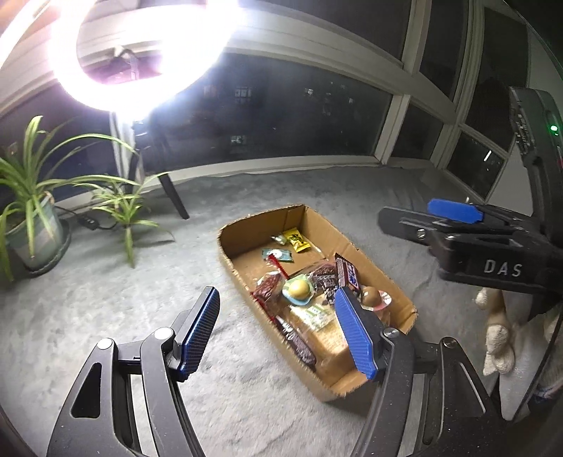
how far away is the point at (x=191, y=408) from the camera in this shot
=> 16.6 centimetres
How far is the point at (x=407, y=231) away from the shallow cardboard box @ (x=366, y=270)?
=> 19.9 centimetres
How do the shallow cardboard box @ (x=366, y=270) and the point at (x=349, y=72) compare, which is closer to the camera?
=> The shallow cardboard box @ (x=366, y=270)
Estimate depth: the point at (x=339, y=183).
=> 59.7 centimetres
